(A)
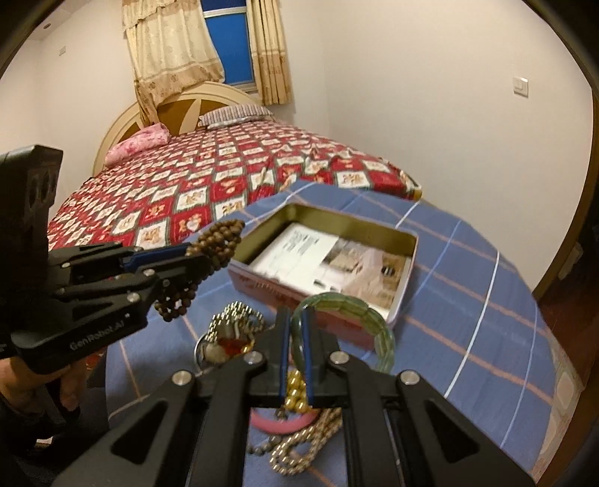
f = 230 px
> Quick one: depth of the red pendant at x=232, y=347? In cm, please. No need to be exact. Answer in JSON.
{"result_cm": 19}
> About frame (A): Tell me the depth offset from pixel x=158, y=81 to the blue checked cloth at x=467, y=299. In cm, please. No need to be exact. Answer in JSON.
{"result_cm": -111}
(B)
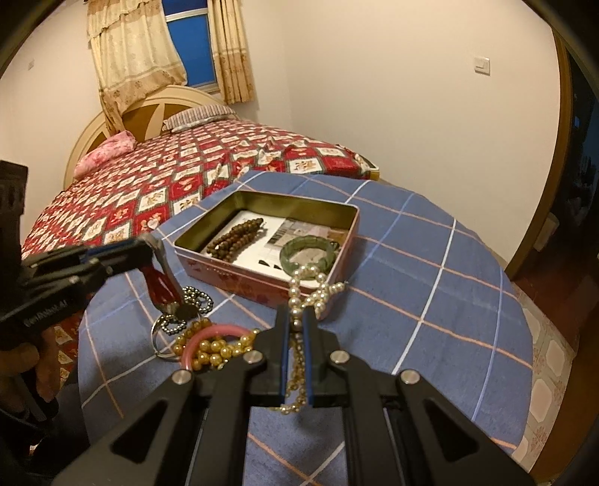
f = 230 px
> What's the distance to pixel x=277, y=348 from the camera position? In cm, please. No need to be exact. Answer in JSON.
{"result_cm": 8}
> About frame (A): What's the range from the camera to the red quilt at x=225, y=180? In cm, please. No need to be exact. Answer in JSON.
{"result_cm": 53}
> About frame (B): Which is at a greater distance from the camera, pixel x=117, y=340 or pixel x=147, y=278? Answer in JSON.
{"result": "pixel x=117, y=340"}
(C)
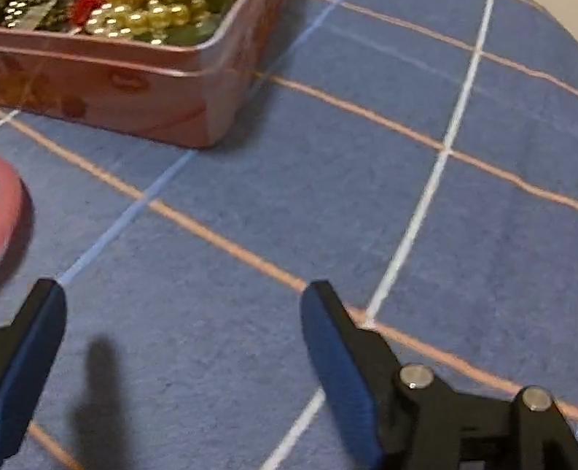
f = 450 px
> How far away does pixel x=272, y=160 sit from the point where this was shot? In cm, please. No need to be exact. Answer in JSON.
{"result_cm": 18}
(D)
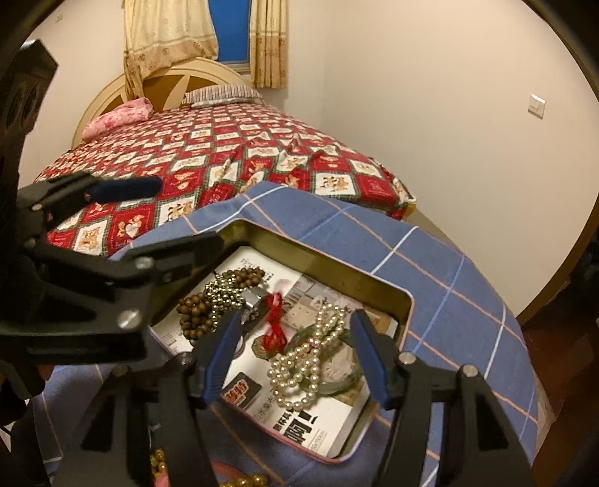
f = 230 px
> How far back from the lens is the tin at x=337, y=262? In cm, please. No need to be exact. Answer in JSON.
{"result_cm": 20}
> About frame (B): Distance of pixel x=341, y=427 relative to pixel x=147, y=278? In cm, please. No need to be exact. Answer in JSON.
{"result_cm": 19}
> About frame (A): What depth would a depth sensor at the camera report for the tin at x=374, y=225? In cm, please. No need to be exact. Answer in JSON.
{"result_cm": 29}
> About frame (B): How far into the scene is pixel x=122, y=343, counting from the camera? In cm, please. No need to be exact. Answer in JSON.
{"result_cm": 19}
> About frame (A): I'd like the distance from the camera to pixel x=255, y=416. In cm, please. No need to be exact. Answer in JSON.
{"result_cm": 14}
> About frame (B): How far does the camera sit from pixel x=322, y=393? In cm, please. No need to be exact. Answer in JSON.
{"result_cm": 6}
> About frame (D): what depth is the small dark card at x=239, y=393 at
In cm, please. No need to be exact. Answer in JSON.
{"result_cm": 15}
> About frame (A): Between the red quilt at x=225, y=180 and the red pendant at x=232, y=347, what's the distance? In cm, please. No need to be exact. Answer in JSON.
{"result_cm": 45}
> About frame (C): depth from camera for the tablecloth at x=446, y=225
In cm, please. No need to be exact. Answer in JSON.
{"result_cm": 17}
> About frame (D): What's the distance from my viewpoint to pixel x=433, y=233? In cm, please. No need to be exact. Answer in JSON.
{"result_cm": 123}
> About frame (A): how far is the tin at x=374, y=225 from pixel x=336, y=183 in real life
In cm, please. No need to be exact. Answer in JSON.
{"result_cm": 25}
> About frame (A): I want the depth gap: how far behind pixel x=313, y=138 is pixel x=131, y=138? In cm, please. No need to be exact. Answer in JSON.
{"result_cm": 41}
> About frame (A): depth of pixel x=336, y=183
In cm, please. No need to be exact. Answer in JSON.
{"result_cm": 50}
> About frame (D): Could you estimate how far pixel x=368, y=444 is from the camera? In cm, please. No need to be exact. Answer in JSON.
{"result_cm": 12}
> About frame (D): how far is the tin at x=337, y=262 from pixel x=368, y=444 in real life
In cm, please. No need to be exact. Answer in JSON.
{"result_cm": 16}
